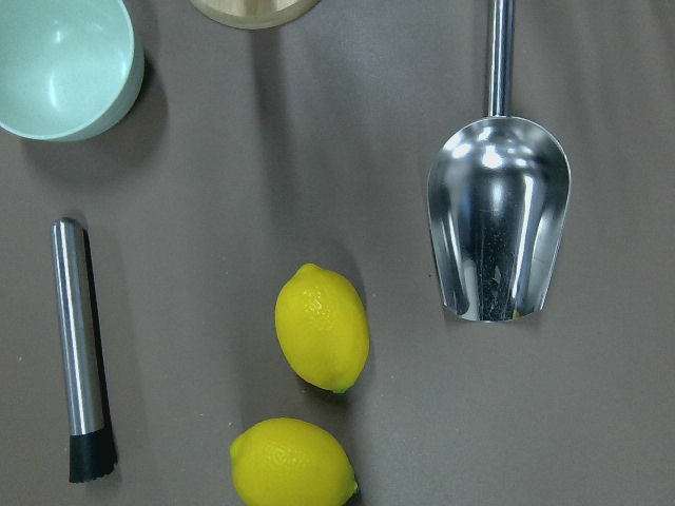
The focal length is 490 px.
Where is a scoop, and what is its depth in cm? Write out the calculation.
Location: (498, 190)
Edges: (486, 319), (513, 23)
Size in the image = sqrt((513 - 486)^2 + (319 - 23)^2) = 297 px
Actual size ≈ 20.8 cm
Depth = focal length * actual size / size in the image = 490 * 20.8 / 297 = 34.3 cm
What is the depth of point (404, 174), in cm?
38.5
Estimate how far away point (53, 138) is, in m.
0.363
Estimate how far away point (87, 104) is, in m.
0.413
